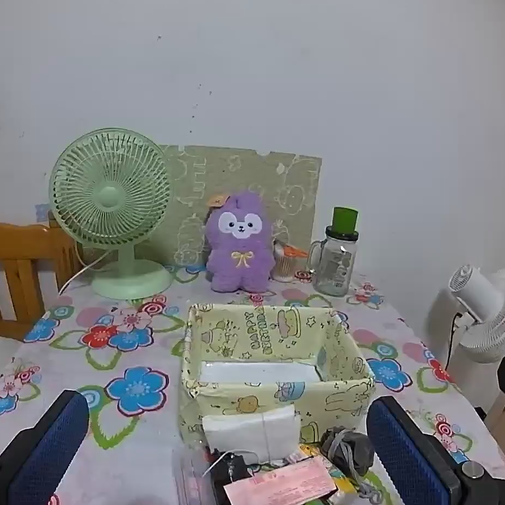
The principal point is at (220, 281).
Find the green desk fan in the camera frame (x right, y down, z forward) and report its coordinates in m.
(-0.193, -0.126, 0.534)
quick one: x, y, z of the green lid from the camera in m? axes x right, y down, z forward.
(0.244, -0.160, 0.645)
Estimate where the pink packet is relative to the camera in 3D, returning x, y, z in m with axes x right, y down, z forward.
(0.047, 0.164, 0.250)
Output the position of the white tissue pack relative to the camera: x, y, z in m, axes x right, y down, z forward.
(0.031, 0.123, 0.296)
